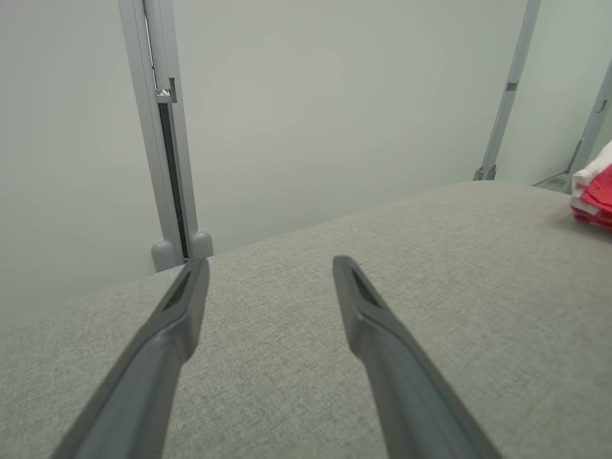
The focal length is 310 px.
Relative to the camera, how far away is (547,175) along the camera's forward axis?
146.8 cm

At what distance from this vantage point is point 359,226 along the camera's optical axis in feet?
1.137

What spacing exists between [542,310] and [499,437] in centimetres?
11.3

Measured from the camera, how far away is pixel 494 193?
459 millimetres

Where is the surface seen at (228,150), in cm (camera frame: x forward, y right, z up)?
(56.3, -14.0, 14.4)

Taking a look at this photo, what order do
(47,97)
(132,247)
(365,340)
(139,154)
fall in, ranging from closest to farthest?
(365,340), (47,97), (139,154), (132,247)

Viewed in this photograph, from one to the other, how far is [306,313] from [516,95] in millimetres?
1164

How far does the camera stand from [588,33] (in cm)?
117.0

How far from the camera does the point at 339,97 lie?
0.664m

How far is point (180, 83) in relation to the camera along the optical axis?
1.555ft

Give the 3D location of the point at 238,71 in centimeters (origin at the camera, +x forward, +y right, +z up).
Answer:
(52.0, -11.2, 26.3)

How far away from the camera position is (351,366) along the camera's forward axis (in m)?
0.165

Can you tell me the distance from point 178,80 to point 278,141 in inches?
8.31

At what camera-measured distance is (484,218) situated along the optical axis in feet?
1.199

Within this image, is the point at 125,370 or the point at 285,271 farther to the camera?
the point at 285,271

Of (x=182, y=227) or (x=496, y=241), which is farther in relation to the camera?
(x=182, y=227)

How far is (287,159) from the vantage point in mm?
648

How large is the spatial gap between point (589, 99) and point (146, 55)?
5.771 ft

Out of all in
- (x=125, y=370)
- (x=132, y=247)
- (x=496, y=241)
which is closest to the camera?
(x=125, y=370)

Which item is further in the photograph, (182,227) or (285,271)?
(182,227)

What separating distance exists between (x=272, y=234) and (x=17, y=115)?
47.2 centimetres

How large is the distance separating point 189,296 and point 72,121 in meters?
0.470

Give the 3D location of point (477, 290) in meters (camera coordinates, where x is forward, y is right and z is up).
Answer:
(0.232, 0.123, -0.044)
